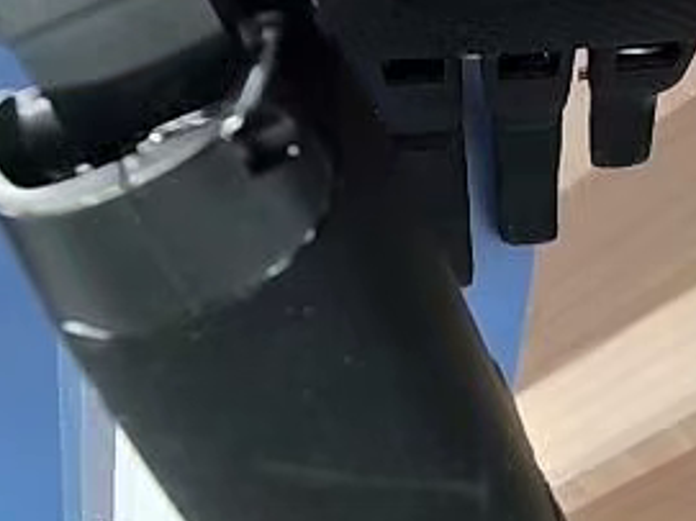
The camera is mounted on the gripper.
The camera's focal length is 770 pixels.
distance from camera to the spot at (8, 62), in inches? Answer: 5.3
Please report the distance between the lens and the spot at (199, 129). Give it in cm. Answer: 6.4
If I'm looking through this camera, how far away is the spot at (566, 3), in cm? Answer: 6.5
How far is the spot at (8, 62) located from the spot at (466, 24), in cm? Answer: 9.5
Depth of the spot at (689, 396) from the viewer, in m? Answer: 0.421
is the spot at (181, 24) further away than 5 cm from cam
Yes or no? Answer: yes
